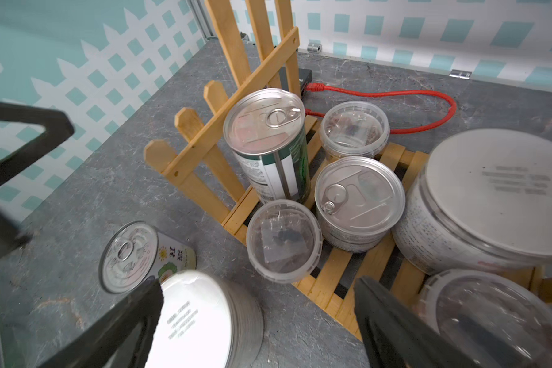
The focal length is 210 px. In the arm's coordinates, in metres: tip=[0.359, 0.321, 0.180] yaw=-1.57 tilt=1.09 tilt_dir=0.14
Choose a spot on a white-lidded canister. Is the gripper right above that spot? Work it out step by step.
White-lidded canister: at (477, 221)
Going straight down, the gripper lands at: (297, 316)
Offset right in the picture ≈ 0.126 m
Offset up in the picture ≈ 0.039 m
Picture right, in the arm's axes = (cos(yaw), sin(yaw)) = (cos(-1.57), sin(-1.57)) = (0.001, -1.000)
Picture up, in the arm's axes = (-sin(yaw), cos(yaw)) = (1.000, 0.001)
Move = offset right × picture right + offset up × picture up = 0.126 × (0.001, -1.000) + 0.039 × (1.000, 0.001) = (0.039, -0.126) m
Target = tip + move = (0.359, 0.321) + (0.039, -0.126) = (0.398, 0.195) m
Length of the move = √(0.039² + (-0.126)²) = 0.132 m
Lined up (within 0.02 m)? 0.132 ≥ 0.02, so no
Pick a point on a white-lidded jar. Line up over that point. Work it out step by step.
White-lidded jar: at (354, 131)
Going straight down, the gripper lands at: (297, 316)
Offset right in the picture ≈ 0.089 m
Offset up in the picture ≈ 0.159 m
Picture right, in the arm's axes = (cos(yaw), sin(yaw)) = (cos(-1.57), sin(-1.57)) = (0.001, -1.000)
Picture up, in the arm's axes = (-sin(yaw), cos(yaw)) = (1.000, 0.001)
Move = offset right × picture right + offset up × picture up = 0.089 × (0.001, -1.000) + 0.159 × (1.000, 0.001) = (0.159, -0.089) m
Target = tip + move = (0.359, 0.321) + (0.159, -0.089) = (0.518, 0.232) m
Length of the move = √(0.159² + (-0.089)²) = 0.182 m
Lined up before the move (within 0.02 m)? 0.182 ≥ 0.02, so no
